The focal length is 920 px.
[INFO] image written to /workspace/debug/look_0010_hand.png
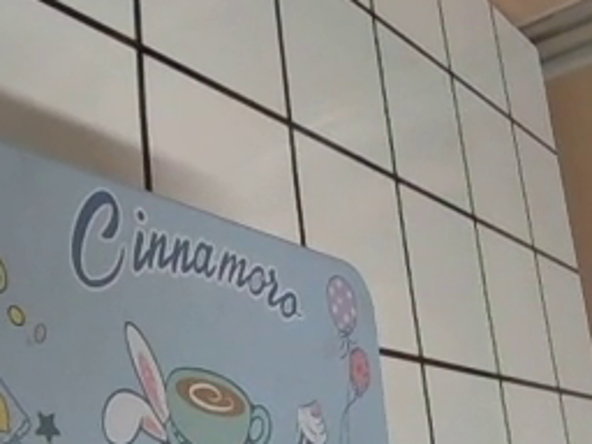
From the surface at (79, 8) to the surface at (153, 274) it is 15.9 cm.
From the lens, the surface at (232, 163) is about 38.0 cm away.
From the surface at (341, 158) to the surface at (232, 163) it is 9.4 cm.
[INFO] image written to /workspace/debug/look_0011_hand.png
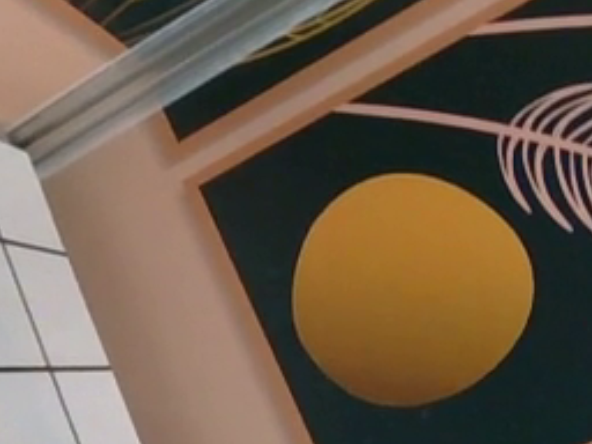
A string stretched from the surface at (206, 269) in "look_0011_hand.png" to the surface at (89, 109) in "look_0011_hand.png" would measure 17.1 cm.
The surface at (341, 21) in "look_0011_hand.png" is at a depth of 75.5 cm.
